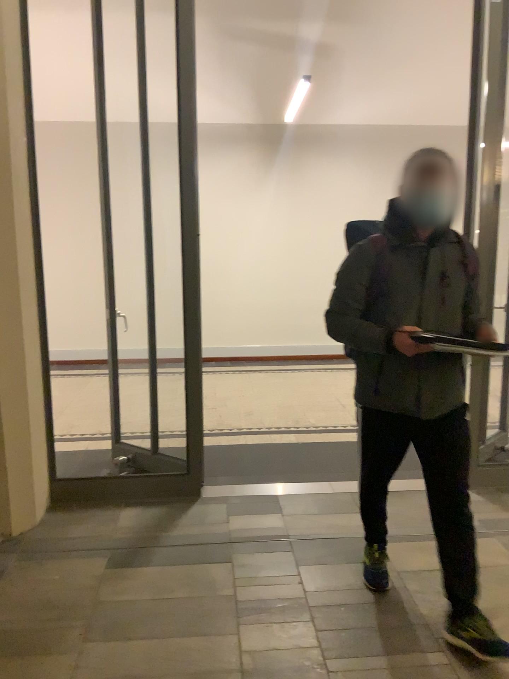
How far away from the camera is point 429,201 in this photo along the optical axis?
2104 millimetres

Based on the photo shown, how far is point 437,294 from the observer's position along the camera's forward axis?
219 cm

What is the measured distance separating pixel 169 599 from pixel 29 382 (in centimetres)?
135

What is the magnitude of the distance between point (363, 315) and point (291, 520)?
142cm

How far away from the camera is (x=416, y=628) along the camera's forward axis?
2.22m

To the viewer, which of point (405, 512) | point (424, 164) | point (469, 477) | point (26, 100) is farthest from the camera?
point (469, 477)

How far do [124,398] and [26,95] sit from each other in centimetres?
226

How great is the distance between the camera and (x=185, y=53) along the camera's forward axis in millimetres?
3105

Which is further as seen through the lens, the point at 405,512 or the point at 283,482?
the point at 283,482

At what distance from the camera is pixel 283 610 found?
2336 mm

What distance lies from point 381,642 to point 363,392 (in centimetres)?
95

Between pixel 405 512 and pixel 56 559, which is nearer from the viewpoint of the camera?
pixel 56 559

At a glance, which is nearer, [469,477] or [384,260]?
[384,260]

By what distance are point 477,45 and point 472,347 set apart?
217 centimetres

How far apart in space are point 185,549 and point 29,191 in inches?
79.1

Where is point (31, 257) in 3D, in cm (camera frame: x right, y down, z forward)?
(-119, -40, 304)

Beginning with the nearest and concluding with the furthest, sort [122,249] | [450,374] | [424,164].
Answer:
[424,164]
[450,374]
[122,249]

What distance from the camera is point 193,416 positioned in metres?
3.39

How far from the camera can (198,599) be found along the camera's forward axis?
7.88 feet

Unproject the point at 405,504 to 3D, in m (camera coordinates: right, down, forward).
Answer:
(0.87, 0.98, 3.22)

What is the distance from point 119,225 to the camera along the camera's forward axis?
4.66 metres

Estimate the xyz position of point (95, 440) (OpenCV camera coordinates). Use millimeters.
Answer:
(-1213, 831, 4340)

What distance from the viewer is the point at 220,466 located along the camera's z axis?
152 inches
